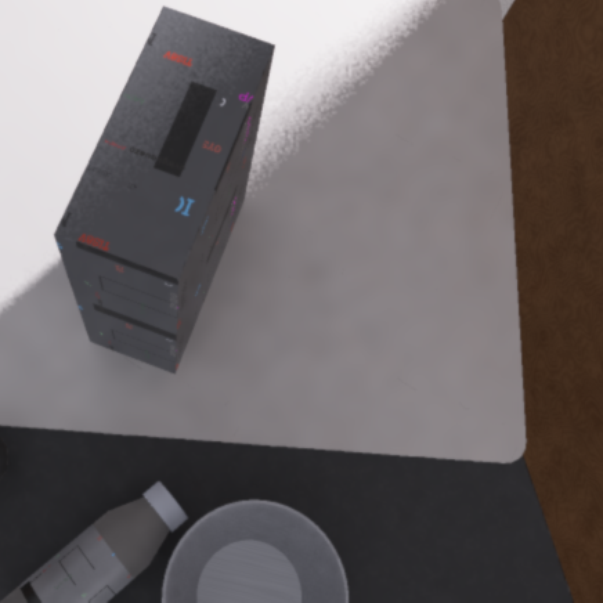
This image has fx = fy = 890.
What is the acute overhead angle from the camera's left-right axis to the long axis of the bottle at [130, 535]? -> 42 degrees
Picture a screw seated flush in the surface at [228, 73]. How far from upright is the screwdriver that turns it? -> 0 degrees
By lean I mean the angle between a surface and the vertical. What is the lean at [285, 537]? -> 37 degrees
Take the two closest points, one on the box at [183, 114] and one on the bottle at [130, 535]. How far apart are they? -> 7.4 centimeters
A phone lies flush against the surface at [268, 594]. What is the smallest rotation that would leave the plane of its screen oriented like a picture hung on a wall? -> 90 degrees
